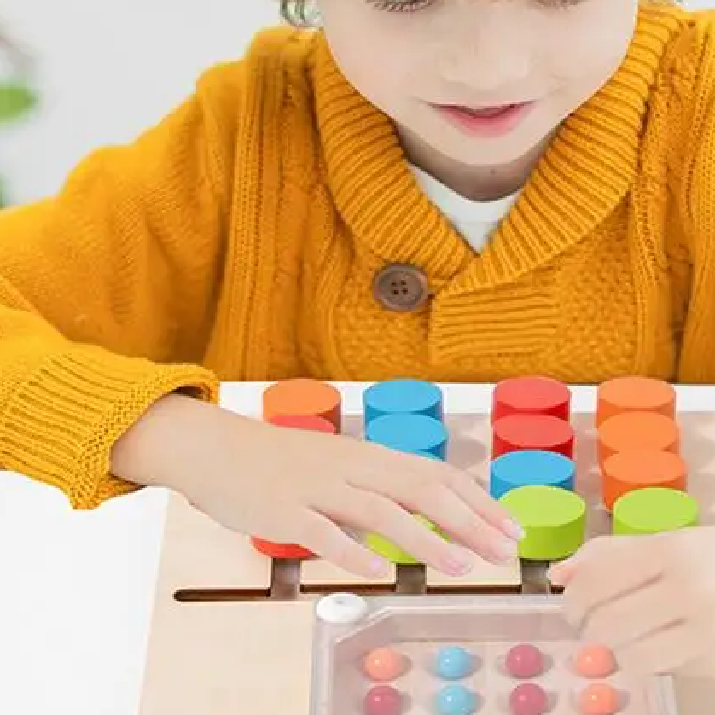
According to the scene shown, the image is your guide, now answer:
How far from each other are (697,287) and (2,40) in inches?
50.8

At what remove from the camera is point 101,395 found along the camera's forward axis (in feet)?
3.62

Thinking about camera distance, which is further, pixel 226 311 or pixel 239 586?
pixel 226 311

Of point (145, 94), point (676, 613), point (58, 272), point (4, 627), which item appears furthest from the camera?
point (145, 94)

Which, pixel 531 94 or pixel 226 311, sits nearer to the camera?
pixel 531 94

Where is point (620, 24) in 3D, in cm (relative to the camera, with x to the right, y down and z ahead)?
(13, -16, 108)

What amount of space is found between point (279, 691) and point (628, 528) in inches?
7.3

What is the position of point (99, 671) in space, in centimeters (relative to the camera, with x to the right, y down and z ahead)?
(-12, 14, 104)

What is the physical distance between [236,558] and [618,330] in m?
0.36

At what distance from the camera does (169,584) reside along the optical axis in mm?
1064

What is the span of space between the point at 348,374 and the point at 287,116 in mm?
162

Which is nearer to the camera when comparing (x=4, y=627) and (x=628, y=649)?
(x=628, y=649)

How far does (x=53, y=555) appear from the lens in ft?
3.70

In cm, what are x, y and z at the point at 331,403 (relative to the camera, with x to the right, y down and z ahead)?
(-1, 2, 116)

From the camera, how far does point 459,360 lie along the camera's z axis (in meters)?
1.33

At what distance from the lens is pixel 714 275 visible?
1.32 meters

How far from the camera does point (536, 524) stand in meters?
1.05

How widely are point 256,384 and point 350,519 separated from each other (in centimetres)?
25

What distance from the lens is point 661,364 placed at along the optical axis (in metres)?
1.37

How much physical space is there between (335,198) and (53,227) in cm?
16

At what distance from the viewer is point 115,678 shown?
3.39 feet

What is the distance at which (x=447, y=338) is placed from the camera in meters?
1.32

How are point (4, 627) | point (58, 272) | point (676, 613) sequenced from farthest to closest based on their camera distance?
point (58, 272) → point (4, 627) → point (676, 613)
